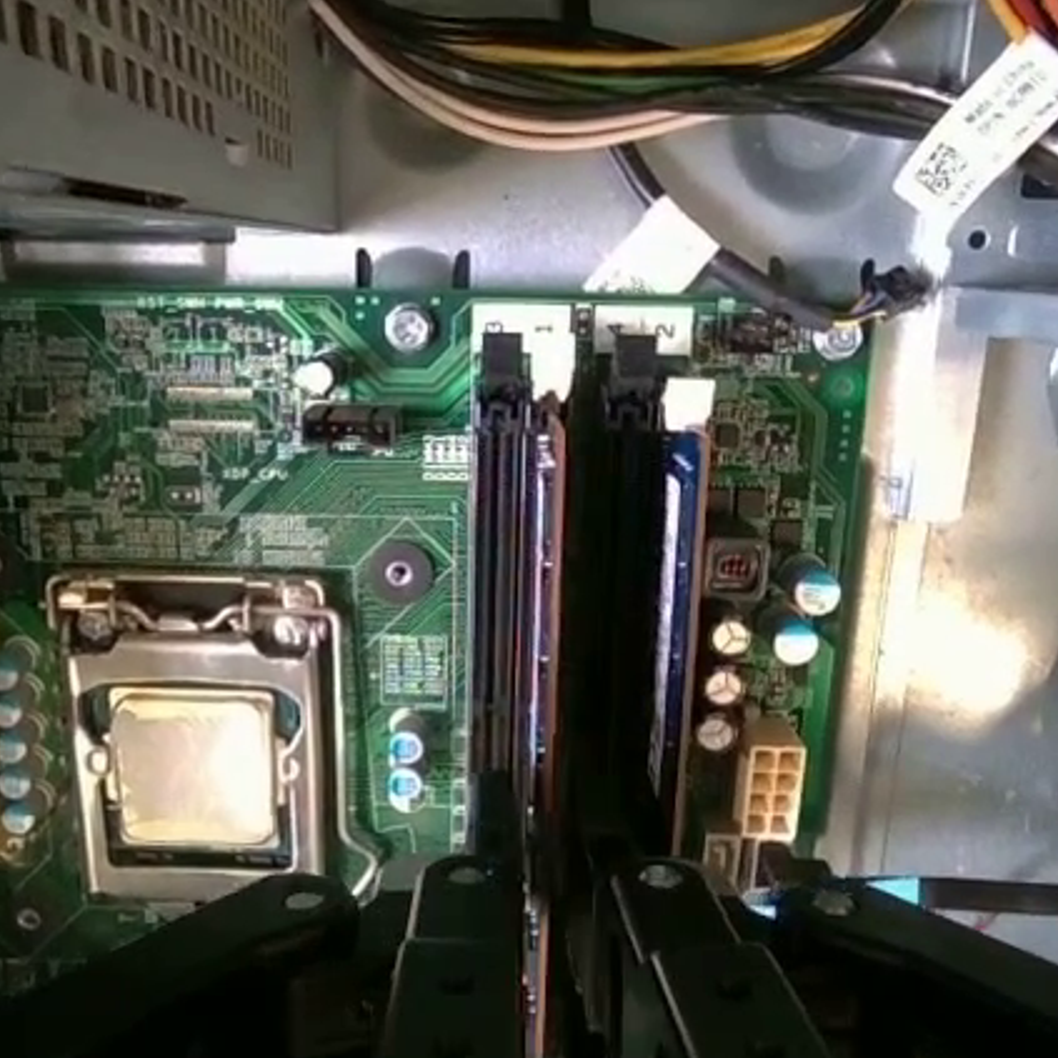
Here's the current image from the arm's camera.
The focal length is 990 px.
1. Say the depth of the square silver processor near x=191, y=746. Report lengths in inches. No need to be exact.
~7 inches
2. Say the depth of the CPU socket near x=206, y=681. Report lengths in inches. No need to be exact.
~7 inches
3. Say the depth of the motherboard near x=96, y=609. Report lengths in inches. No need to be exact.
~7 inches
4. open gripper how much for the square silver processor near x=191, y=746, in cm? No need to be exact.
~3 centimetres
